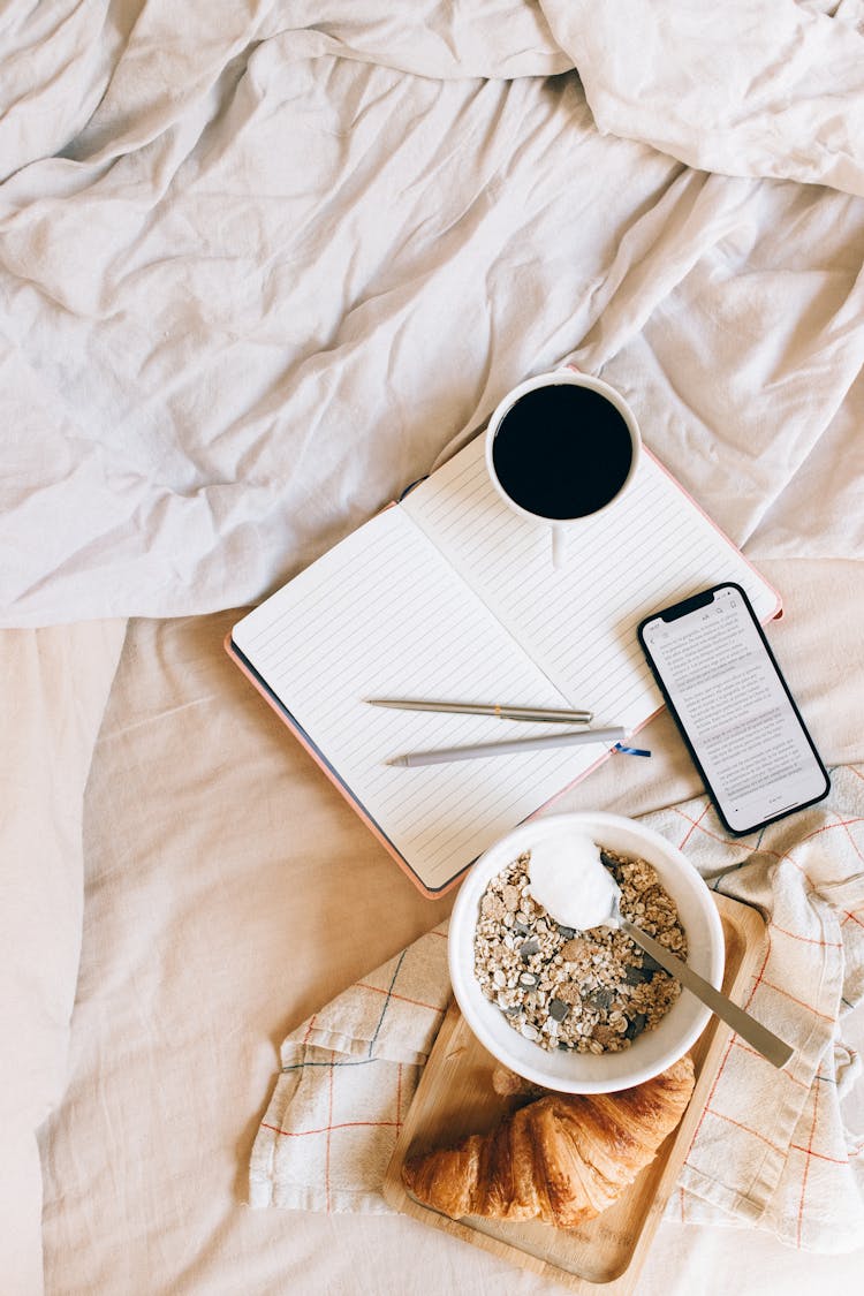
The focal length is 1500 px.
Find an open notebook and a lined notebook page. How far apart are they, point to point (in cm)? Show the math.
Open notebook: at (476, 646), depth ≈ 93.2 cm
Lined notebook page: at (408, 654), depth ≈ 93.0 cm
Difference across the image ≈ 4.2 cm
Depth difference = 93.2 - 93.0 = 0.2 cm
Straight-line distance = sqrt(difference across the image^2 + depth difference^2) = sqrt(4.2^2 + 0.2^2) = 4.2 cm
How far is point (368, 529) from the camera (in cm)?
93.3
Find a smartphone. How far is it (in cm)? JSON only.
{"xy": [733, 709], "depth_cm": 92.2}
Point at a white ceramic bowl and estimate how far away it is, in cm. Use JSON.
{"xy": [645, 1044], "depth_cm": 84.1}
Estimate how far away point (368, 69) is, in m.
0.913
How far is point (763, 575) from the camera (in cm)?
96.7
